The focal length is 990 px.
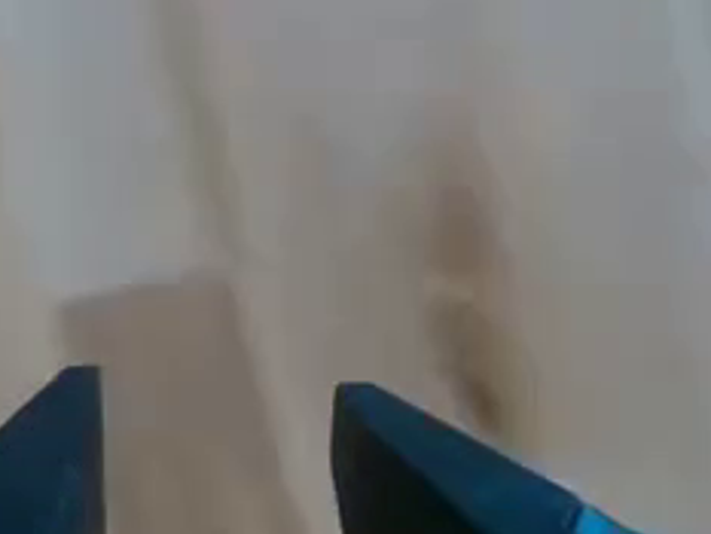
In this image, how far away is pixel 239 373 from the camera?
192mm

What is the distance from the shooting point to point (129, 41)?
192 mm

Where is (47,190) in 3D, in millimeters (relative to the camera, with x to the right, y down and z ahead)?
(-63, -16, 197)

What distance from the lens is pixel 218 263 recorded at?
19.1 cm

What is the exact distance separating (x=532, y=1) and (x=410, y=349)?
64mm

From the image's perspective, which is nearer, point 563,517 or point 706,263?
point 563,517

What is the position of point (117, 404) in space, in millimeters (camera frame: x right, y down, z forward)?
(-48, 28, 196)

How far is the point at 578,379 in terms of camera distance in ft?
0.593

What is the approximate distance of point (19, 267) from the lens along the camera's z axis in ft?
0.653

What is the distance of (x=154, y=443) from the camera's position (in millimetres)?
196

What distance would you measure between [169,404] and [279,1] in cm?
8.1

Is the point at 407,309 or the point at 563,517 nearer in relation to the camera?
the point at 563,517

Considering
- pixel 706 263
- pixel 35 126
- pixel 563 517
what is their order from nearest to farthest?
pixel 563 517 → pixel 706 263 → pixel 35 126

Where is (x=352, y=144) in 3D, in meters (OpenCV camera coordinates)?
(-0.001, -0.023, 0.185)

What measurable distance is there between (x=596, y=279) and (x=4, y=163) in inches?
4.59

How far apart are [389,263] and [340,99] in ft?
0.103

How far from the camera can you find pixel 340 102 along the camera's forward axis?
185 millimetres

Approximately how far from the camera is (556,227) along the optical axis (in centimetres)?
18.0

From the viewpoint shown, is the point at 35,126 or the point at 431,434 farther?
the point at 35,126

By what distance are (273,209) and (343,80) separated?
0.088 feet

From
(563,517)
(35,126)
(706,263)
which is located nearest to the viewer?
(563,517)

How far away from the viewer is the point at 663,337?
17.8cm

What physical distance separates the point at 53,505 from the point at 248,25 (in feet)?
0.435
